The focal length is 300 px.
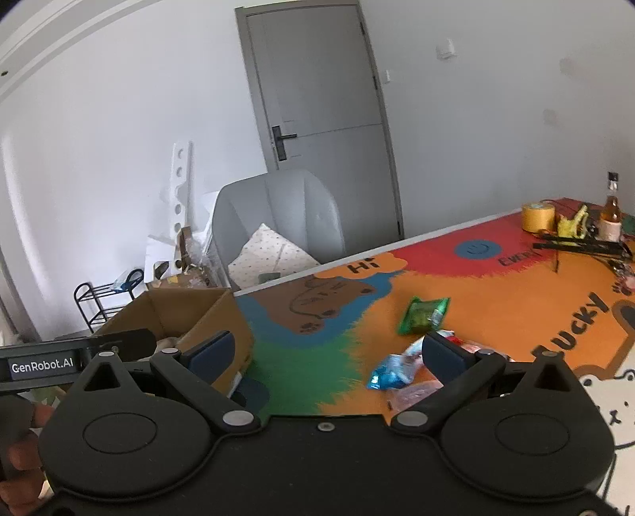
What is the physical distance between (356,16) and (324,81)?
0.61 metres

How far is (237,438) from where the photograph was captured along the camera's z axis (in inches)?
1.96

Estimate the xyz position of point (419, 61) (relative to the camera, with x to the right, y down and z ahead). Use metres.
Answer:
(0.492, -1.060, 1.250)

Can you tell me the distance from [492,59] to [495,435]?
49.63 inches

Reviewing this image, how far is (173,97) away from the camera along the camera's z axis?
1.50 meters

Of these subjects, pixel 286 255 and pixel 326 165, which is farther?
pixel 326 165

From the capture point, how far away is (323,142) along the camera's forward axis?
1837 mm

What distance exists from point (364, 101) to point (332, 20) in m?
0.66

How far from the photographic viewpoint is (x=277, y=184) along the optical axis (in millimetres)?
1104

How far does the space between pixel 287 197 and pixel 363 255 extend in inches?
23.64

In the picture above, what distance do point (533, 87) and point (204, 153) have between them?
1768 millimetres

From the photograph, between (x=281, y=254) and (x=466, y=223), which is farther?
(x=281, y=254)

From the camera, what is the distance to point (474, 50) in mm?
862

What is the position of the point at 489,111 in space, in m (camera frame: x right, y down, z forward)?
(0.660, -0.609, 0.958)

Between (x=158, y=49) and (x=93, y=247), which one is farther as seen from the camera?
(x=93, y=247)

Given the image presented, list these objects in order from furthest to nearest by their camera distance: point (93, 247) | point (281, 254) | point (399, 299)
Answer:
1. point (93, 247)
2. point (281, 254)
3. point (399, 299)

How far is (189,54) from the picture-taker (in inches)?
55.99

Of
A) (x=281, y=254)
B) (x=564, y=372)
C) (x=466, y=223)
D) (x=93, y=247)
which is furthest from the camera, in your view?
(x=93, y=247)

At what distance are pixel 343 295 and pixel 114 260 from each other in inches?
78.49

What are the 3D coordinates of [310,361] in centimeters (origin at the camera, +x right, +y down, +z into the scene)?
(-1.8, 11.4, 33.2)

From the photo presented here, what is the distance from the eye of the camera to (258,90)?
1624 mm

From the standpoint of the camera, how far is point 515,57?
0.69m

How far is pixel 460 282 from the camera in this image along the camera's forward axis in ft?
1.36
